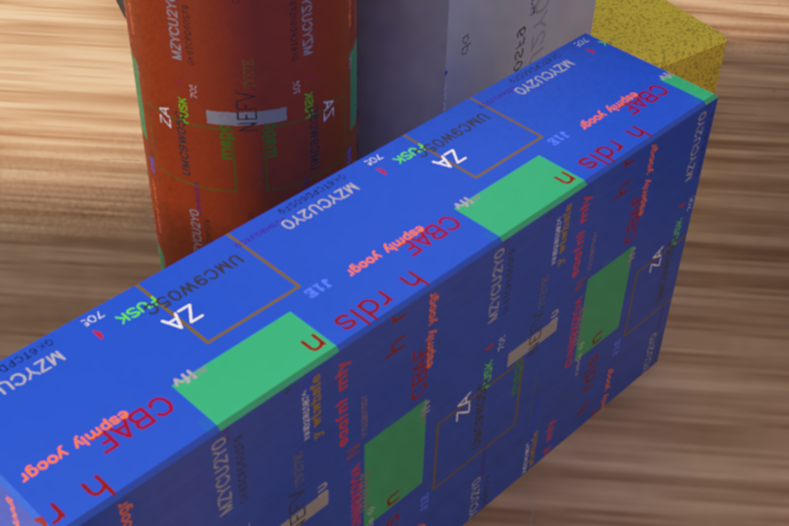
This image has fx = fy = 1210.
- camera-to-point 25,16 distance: 45.5 centimetres
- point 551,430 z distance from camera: 29.2 centimetres
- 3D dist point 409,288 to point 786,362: 15.0 centimetres
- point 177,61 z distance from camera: 26.4 centimetres
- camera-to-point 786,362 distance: 32.5 centimetres
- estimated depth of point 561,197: 23.9 centimetres
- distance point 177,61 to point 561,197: 9.0 centimetres
